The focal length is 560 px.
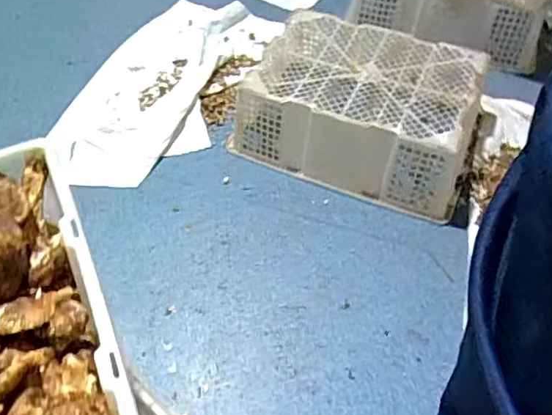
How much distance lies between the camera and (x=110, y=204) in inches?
43.41

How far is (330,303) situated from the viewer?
976 mm

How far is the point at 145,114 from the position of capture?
1.278 meters

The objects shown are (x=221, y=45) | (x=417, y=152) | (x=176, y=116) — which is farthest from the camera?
(x=221, y=45)

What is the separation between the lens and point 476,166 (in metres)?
1.154

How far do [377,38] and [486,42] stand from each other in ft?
1.162

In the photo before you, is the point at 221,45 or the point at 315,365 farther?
the point at 221,45

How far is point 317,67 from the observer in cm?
112.0

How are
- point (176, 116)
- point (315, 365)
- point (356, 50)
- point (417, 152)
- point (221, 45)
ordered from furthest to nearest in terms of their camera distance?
point (221, 45)
point (176, 116)
point (356, 50)
point (417, 152)
point (315, 365)

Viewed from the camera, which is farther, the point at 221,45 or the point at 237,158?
the point at 221,45

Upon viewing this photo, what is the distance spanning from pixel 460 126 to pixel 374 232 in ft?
0.808

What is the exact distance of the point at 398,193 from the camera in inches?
42.39

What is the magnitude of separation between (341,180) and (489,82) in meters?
0.510

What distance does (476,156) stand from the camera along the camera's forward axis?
1.181 metres

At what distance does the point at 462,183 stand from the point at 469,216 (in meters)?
0.077

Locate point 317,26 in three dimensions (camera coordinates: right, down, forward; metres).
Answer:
(0.091, -0.394, 1.204)

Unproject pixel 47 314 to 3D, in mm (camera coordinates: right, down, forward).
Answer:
(-231, 108, 565)

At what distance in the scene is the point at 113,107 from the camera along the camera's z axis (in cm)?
128.1

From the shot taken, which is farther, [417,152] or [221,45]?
[221,45]

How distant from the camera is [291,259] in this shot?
1.020 m

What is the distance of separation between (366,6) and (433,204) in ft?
1.874

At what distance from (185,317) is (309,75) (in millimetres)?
519

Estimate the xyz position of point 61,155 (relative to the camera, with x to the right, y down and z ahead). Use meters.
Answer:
(-0.481, -0.116, 1.236)
